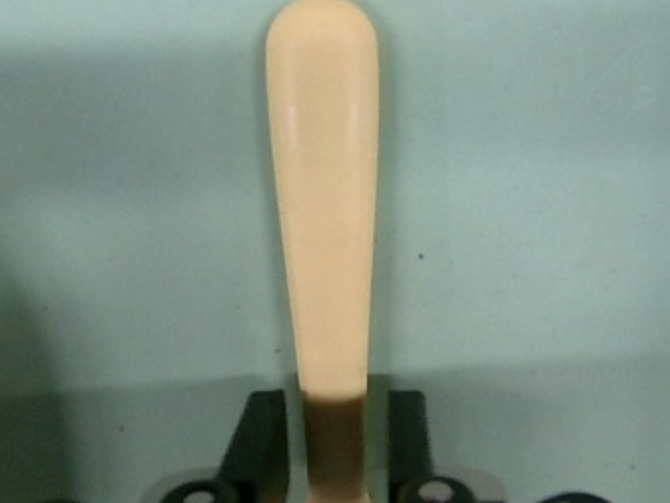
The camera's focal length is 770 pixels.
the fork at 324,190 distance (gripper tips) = 5 centimeters.
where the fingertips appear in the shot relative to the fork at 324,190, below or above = Below.
